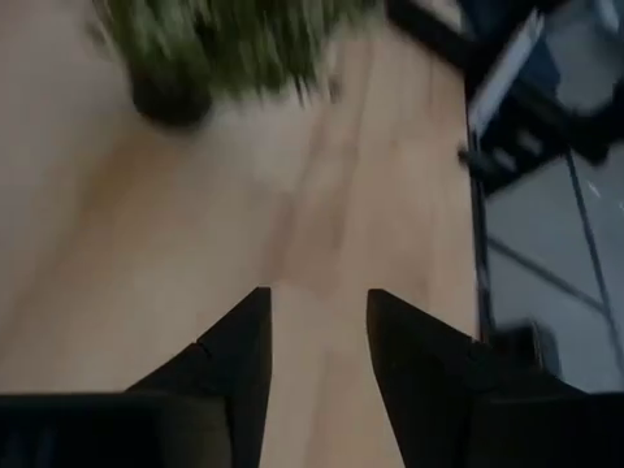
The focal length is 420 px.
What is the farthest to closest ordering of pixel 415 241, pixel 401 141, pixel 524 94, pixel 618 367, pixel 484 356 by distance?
pixel 618 367
pixel 524 94
pixel 401 141
pixel 415 241
pixel 484 356

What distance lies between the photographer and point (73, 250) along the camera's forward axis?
239mm

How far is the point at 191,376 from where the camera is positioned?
6.2cm

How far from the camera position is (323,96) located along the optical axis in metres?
0.43

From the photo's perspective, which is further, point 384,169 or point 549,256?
point 549,256

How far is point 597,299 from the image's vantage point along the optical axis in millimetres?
2354

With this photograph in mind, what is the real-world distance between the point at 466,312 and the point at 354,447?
0.18 meters

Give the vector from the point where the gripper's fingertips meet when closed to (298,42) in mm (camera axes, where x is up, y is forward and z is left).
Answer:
(113, 94, 9)

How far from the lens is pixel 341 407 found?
284mm

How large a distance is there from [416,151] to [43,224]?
0.37m

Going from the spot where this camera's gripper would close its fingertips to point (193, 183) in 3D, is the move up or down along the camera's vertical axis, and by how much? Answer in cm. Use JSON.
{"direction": "up", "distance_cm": 5.7}

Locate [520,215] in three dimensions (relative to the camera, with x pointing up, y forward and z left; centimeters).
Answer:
(10.0, 233.6, -111.6)

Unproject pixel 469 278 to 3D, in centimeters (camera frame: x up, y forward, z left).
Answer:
(-4.4, 41.9, -15.2)

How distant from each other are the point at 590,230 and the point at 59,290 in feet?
10.04

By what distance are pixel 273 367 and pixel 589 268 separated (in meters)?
2.69

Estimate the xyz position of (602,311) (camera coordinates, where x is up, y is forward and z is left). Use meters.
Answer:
(-0.411, 2.317, -1.533)

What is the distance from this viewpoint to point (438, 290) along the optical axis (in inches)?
15.29

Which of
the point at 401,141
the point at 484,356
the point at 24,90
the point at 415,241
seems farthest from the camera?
the point at 401,141

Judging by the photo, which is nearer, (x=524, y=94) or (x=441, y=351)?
(x=441, y=351)

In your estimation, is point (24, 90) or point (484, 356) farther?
point (24, 90)

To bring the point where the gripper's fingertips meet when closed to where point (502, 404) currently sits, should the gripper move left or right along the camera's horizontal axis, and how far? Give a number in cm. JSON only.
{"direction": "right", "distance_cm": 2.1}

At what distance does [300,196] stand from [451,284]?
16.7 cm

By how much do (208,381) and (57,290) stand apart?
0.683 ft

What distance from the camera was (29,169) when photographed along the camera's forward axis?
247mm

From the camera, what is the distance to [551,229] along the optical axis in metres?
2.43

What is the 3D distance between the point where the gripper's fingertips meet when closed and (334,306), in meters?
0.21

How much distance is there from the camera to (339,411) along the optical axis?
28.1 centimetres
